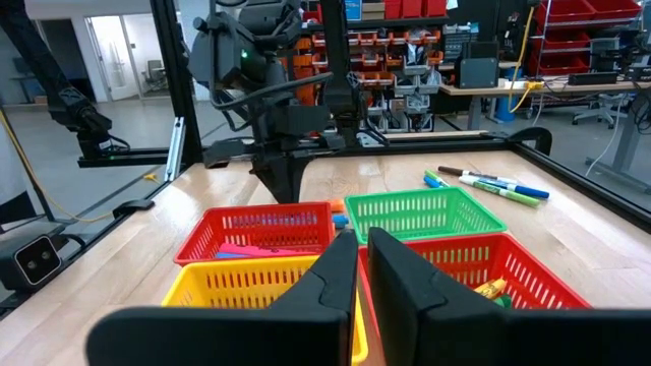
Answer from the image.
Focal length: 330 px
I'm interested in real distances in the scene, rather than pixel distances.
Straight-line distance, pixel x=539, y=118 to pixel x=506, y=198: 154.6 inches.
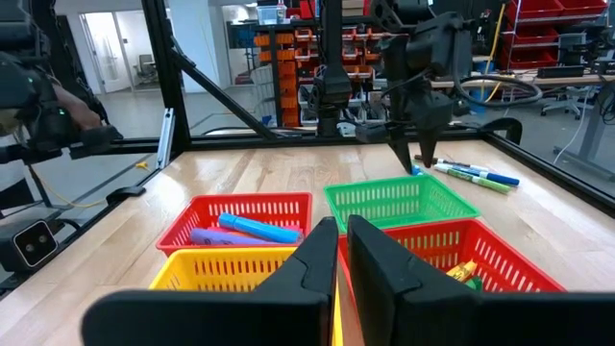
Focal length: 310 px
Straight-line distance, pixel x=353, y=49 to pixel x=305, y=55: 21.1 inches.
